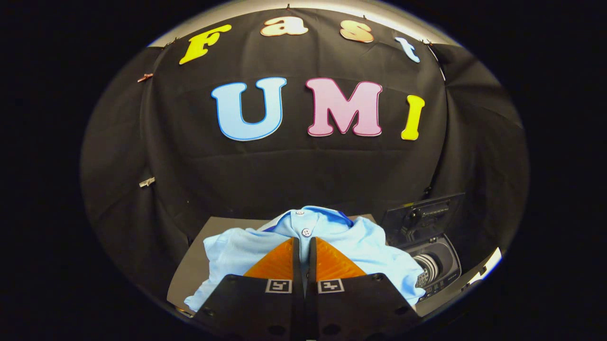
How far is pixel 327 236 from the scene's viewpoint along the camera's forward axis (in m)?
0.144

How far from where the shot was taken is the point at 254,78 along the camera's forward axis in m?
0.507

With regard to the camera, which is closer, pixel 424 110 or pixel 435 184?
pixel 424 110

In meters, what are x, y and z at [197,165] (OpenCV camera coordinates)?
(-0.563, -0.046, 0.625)

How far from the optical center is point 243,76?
0.490 metres

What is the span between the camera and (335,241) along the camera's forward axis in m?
0.138

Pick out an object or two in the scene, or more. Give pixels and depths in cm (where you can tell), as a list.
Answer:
- grey tabletop [189, 270]
- bright strip [488, 267]
- light blue button-up shirt [360, 246]: 13.4 cm
- small dark top-loading washing machine [446, 274]

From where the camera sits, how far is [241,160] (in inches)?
26.12

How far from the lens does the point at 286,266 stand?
85 millimetres

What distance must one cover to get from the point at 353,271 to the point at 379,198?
2.968 ft

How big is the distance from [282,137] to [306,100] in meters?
0.216

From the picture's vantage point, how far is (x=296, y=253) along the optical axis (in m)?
0.106

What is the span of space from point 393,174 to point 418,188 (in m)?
0.324

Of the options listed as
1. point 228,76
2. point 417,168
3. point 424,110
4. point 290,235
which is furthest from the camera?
point 417,168

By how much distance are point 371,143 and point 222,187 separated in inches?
31.61

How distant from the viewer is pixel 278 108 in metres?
0.587

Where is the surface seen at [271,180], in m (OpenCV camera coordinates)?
(-0.180, 0.044, 0.733)

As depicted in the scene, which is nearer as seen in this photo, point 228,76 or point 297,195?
point 228,76
